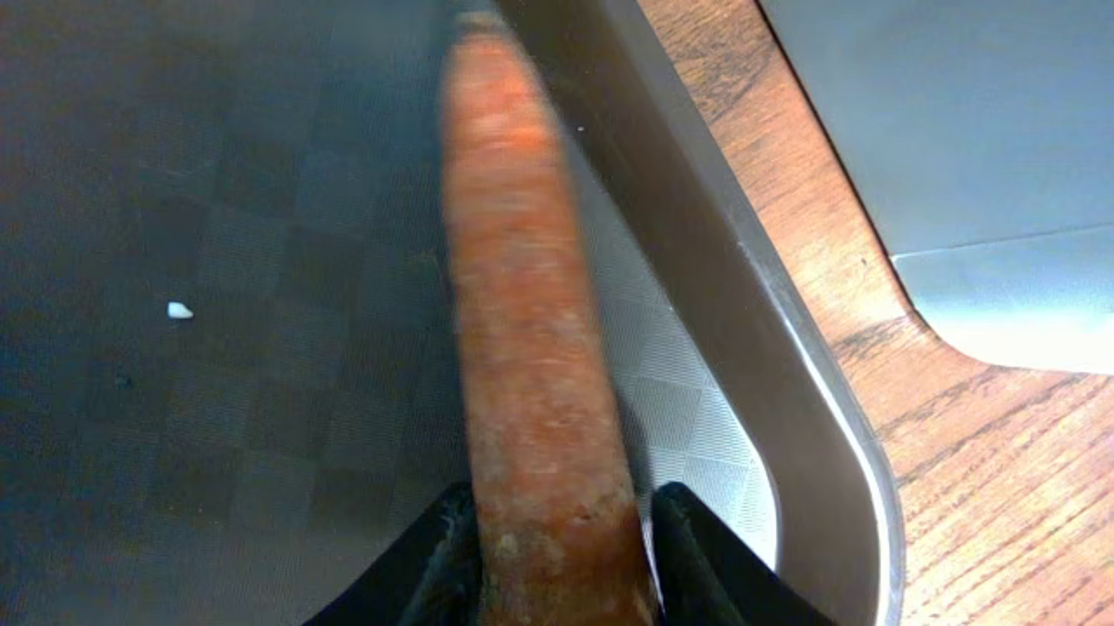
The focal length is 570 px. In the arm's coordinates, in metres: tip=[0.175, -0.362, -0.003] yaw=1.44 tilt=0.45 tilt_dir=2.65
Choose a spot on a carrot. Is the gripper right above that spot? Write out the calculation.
Carrot: pixel (566, 572)
Going straight down, the gripper lands at: (555, 513)
Gap right in the image ~ -0.002 m
Gap up in the image ~ 0.000 m
Image right, in the arm's axes = (cos(yaw), sin(yaw)) = (cos(1.44), sin(1.44)) = (0.130, 0.991)
Image up, in the arm's axes = (-sin(yaw), cos(yaw)) = (-0.991, 0.130)
Move = gap right * image right + gap up * image up = -0.002 * (0.130, 0.991) + 0.000 * (-0.991, 0.130) = (0.000, -0.002) m
New position = tip + move = (0.175, -0.362) + (0.000, -0.002) = (0.175, -0.364) m
Distance to move = sqrt(0.000**2 + (-0.002)**2) = 0.002 m
Lined up (within 0.02 m)? 0.002 < 0.02, so yes
